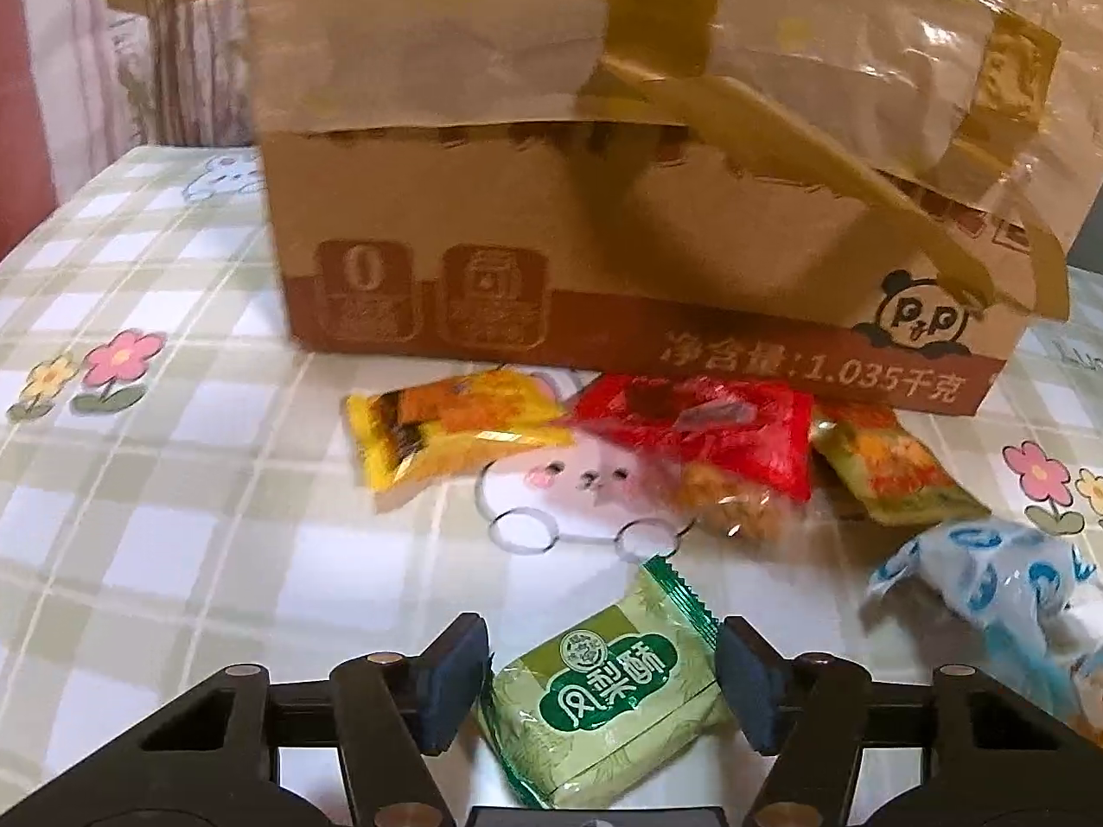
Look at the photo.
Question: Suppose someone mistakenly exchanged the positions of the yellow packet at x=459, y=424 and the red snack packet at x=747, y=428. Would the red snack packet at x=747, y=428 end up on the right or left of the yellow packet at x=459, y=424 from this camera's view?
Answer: left

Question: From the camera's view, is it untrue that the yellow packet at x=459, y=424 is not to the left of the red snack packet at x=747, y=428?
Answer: yes

